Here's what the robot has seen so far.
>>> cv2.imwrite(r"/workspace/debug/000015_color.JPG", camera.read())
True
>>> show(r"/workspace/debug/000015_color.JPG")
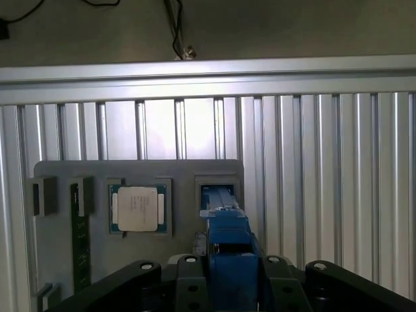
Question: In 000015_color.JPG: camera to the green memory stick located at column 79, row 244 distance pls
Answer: Approximately 24.3 centimetres.

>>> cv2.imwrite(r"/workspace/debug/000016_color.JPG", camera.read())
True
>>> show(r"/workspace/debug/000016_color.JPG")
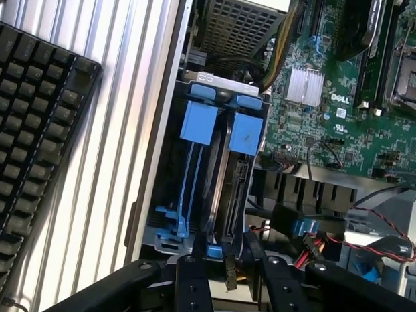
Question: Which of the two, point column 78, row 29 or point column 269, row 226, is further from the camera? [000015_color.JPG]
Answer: Point column 78, row 29.

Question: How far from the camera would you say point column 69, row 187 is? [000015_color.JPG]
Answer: Approximately 22.9 centimetres.

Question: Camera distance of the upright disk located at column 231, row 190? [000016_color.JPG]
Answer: Approximately 18.8 centimetres.

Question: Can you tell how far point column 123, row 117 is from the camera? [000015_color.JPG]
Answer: Approximately 26.3 centimetres.

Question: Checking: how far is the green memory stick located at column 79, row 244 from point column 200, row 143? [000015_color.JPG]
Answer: Approximately 14.9 centimetres.

